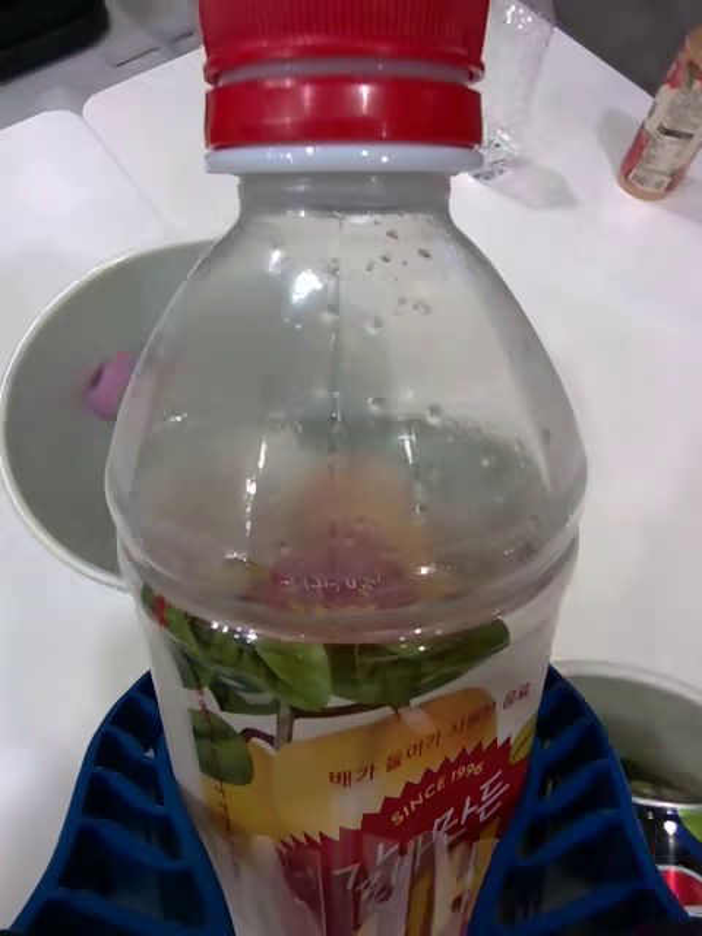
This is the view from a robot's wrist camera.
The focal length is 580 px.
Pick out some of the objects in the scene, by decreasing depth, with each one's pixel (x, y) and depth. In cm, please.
1. small juice bottle: [661, 152]; 60.1 cm
2. clear plastic cup: [519, 32]; 52.8 cm
3. purple object: [108, 383]; 34.9 cm
4. round metal bowl: [54, 451]; 31.6 cm

